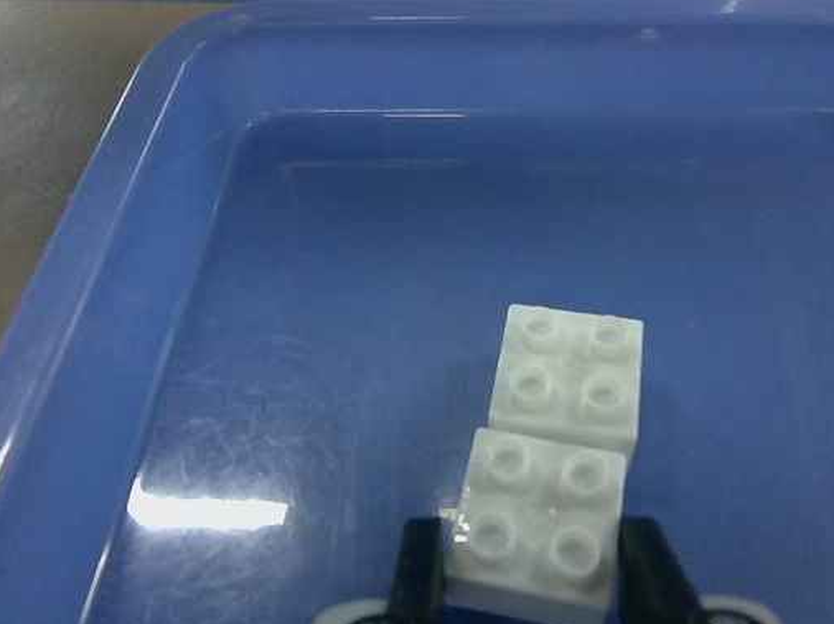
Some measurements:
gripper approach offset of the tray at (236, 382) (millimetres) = 41
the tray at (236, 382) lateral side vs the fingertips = left
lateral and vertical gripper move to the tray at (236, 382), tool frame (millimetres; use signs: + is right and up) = -73, 29
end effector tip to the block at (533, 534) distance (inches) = 0.5
